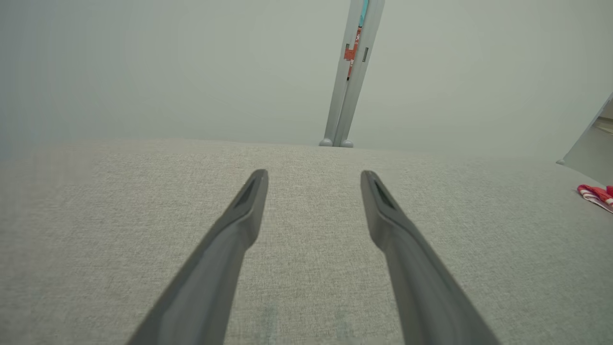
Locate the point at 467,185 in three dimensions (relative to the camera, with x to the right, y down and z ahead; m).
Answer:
(0.230, 0.031, 0.333)

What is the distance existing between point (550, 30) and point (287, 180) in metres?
0.876

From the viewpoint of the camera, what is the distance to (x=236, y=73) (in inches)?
22.43

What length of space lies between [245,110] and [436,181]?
48.5 cm

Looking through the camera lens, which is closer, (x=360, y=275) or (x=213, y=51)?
(x=360, y=275)

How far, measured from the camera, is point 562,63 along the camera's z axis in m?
0.673

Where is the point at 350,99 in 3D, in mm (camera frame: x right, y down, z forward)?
(120, -180, 649)

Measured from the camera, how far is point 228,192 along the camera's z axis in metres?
0.247

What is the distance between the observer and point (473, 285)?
7.58 inches

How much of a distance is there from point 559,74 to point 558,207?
664 mm

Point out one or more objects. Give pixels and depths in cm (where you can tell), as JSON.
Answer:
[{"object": "grey post", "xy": [356, 73], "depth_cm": 61.3}, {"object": "garment", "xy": [596, 194]}]

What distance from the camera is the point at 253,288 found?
167 mm

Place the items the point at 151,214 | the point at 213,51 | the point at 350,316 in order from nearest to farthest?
the point at 350,316
the point at 151,214
the point at 213,51

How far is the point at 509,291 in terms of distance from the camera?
193 mm

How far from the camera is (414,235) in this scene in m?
0.073

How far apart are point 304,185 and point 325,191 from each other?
2.6cm

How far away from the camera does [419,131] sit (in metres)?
0.738

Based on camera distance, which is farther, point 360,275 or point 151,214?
point 151,214
